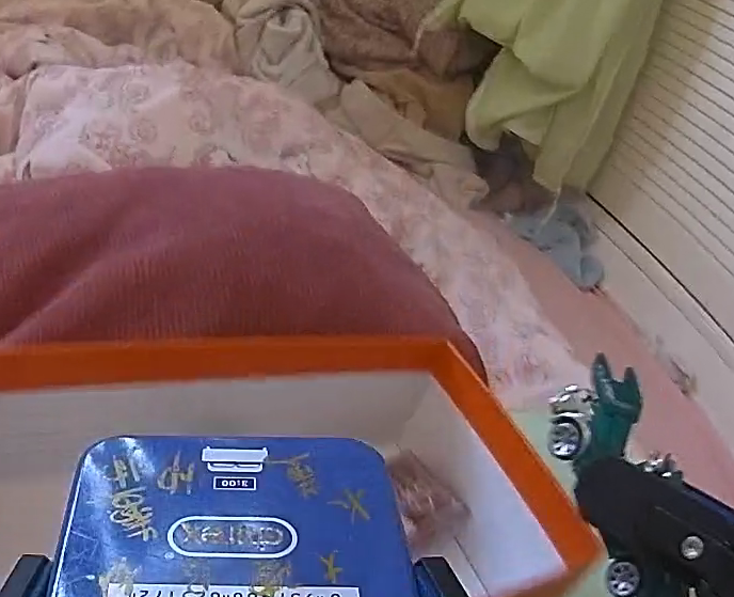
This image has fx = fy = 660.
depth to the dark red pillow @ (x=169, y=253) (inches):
13.4
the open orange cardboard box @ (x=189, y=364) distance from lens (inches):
9.3
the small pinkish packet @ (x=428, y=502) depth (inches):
10.8
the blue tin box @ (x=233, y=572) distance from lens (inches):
3.7
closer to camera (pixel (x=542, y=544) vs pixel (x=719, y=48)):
pixel (x=542, y=544)
